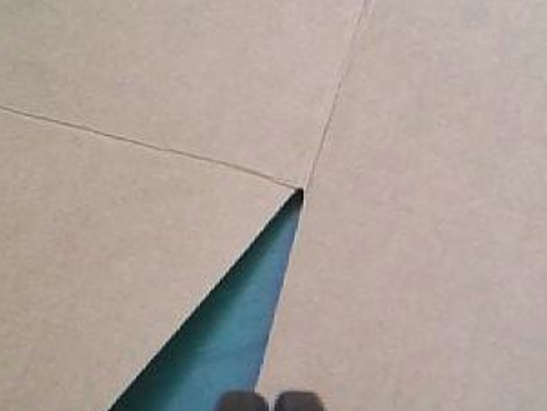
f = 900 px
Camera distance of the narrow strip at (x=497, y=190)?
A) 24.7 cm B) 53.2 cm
A)

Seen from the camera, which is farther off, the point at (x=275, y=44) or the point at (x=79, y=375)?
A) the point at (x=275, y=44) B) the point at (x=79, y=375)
A)

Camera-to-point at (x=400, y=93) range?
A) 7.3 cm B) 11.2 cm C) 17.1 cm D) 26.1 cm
D)

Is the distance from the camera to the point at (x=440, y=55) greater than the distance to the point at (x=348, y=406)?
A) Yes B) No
A)

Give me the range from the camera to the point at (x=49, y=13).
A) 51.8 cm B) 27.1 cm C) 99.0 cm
B)

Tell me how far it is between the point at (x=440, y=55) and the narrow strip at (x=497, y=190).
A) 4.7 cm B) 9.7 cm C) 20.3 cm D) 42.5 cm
A)

